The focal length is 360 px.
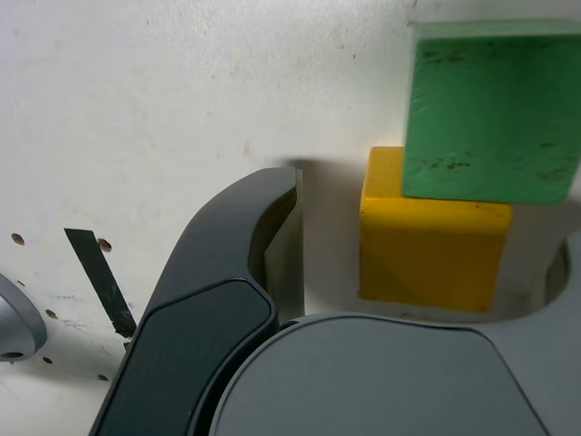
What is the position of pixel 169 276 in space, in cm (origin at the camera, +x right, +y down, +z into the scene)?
(-2.6, 1.3, 7.8)

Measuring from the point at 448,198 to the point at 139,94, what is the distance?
12.6cm

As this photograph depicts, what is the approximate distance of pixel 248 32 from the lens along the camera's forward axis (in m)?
0.126

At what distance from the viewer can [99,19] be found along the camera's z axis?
13.6cm

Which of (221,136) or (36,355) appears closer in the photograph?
(221,136)

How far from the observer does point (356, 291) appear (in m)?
0.174

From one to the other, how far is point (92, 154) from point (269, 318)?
14.7cm

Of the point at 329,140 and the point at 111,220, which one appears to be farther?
the point at 111,220

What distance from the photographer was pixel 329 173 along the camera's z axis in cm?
14.8

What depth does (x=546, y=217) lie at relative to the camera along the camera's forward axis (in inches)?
5.27

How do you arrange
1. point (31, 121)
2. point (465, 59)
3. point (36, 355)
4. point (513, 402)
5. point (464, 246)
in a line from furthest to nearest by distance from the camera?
point (36, 355)
point (31, 121)
point (464, 246)
point (465, 59)
point (513, 402)

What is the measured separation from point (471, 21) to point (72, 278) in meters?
0.249

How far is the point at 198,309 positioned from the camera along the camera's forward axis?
71 millimetres

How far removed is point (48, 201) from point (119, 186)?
52mm

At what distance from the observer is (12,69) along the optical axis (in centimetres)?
15.8

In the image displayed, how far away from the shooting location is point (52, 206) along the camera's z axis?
19.9 cm

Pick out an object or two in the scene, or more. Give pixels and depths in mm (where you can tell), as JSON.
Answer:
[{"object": "small green wooden cube", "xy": [497, 110], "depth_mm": 82}, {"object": "small yellow wooden cube", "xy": [432, 249]}]

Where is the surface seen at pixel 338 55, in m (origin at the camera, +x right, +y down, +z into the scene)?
(0.016, -0.055, 0.123)
